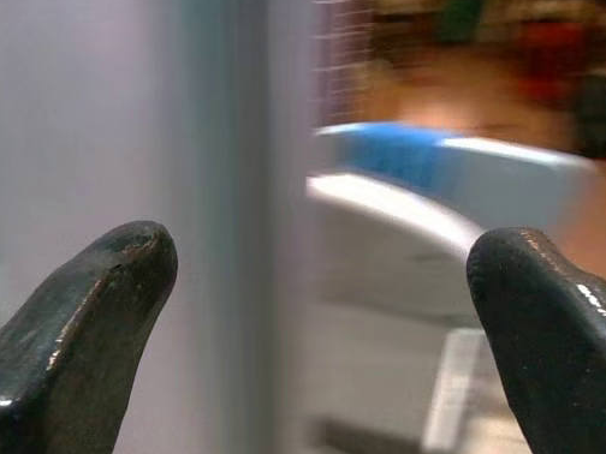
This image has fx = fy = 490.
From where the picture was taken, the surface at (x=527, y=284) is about 3.2 inches away.
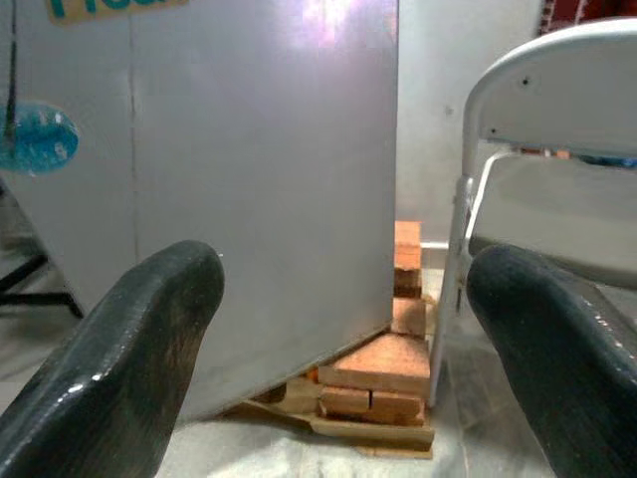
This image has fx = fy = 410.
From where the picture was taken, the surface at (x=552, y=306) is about 2.8 inches away.
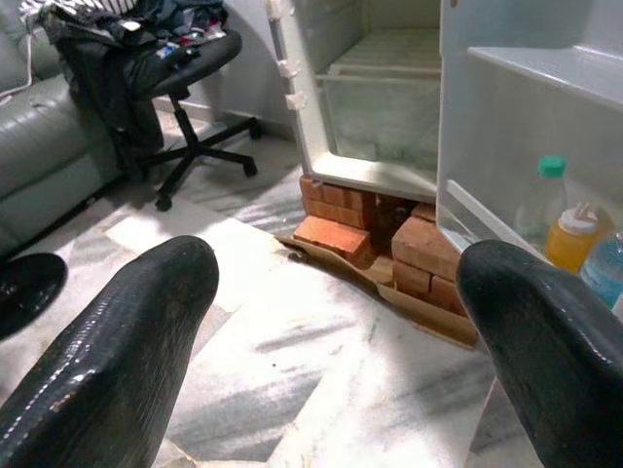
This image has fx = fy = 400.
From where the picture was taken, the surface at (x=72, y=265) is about 51.3 inches away.
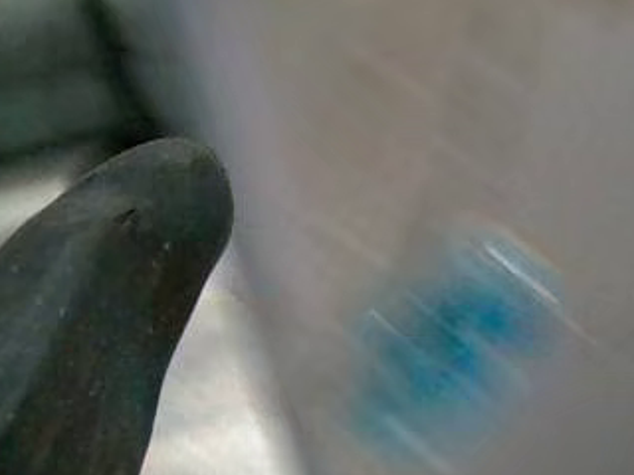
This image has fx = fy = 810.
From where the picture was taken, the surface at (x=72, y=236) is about 3.0 inches away.
